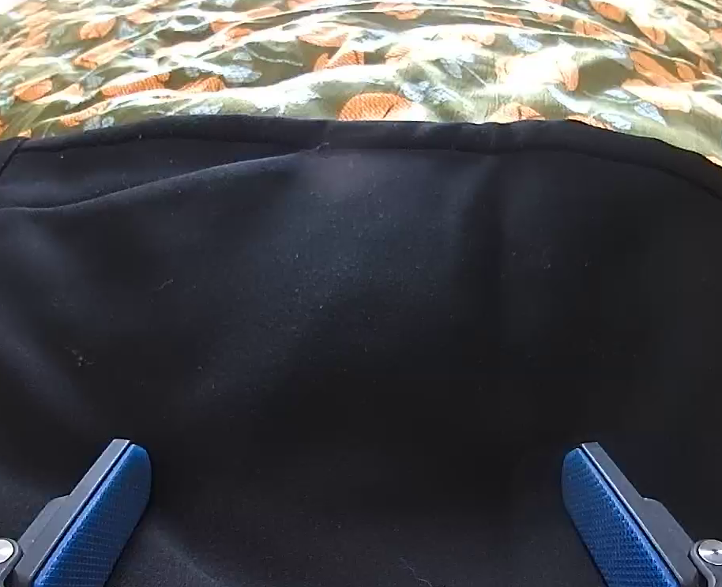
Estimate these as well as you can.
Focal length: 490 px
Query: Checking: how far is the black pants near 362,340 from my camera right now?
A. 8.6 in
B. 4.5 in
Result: B
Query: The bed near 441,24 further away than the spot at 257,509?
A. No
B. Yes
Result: B
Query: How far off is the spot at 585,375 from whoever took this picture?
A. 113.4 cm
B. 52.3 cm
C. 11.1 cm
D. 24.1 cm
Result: C
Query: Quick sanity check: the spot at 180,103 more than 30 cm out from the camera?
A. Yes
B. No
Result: B
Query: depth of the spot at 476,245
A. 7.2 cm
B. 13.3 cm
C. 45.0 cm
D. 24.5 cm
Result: B
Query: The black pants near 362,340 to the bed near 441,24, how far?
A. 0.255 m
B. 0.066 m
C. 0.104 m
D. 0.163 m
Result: A
